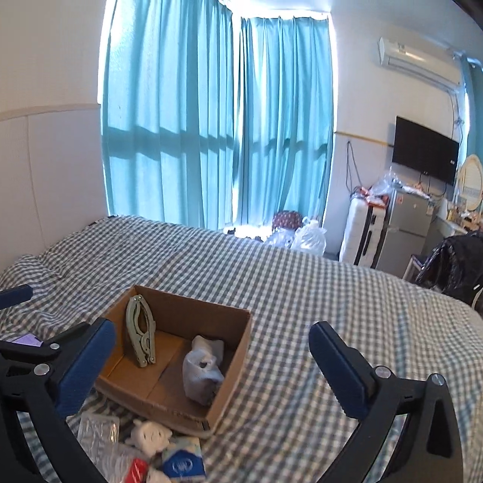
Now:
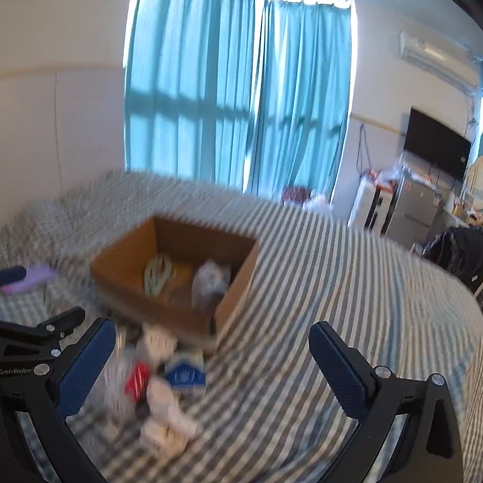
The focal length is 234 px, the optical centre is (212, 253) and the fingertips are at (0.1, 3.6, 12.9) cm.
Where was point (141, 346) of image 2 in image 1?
[135, 440]
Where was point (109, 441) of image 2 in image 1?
out of view
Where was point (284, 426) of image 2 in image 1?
out of view
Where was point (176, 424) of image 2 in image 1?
out of view
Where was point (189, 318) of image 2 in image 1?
[182, 420]
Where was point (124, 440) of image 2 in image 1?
out of view
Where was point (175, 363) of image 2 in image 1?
[171, 451]
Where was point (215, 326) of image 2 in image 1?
[209, 425]
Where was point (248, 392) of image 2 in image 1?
[248, 473]
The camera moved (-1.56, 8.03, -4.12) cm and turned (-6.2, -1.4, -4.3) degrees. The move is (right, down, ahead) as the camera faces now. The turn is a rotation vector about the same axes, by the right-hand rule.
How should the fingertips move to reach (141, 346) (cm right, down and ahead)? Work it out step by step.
Same point in image 1: (135, 440)
Lens distortion: too large to triangulate
Depth ≈ 28.4 cm
Right of the camera ≈ -9.6 cm
Down from the camera ≈ 12.3 cm
Offset = (right, down, depth) - fingertips = (-9.6, 12.3, 28.4) - (0.1, 3.6, 12.9) = (-9.7, 8.7, 15.5) cm
Is that point where the fingertips would close? no
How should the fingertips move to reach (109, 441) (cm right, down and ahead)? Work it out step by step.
Same point in image 1: out of view, so can't triangulate
Depth ≈ 18.2 cm
Right of the camera ≈ -11.8 cm
Down from the camera ≈ 21.4 cm
Offset = (right, down, depth) - fingertips = (-11.8, 21.4, 18.2) - (0.1, 3.6, 12.9) = (-11.9, 17.8, 5.3) cm
Is that point where the fingertips would close? no
